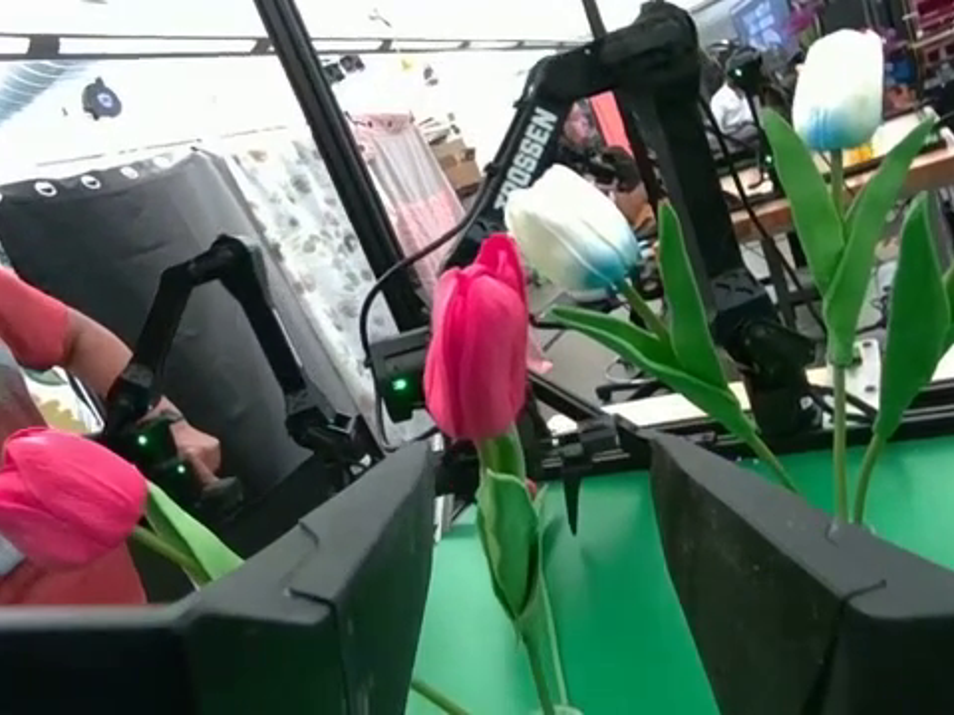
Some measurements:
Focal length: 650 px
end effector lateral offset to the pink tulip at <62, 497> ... Left by 15.1 centimetres.
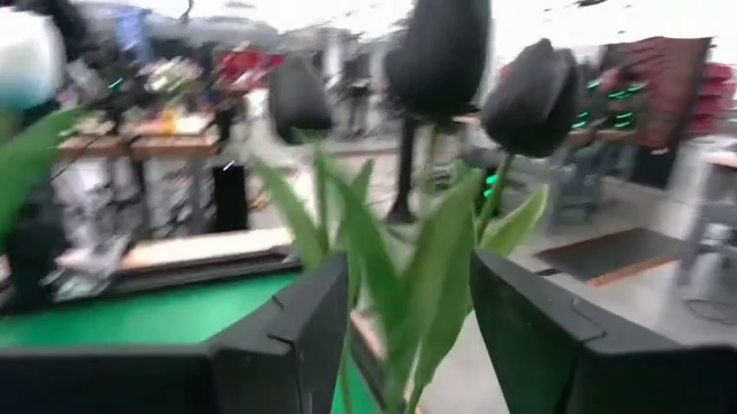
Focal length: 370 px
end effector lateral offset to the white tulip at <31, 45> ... Left by 17.4 centimetres.
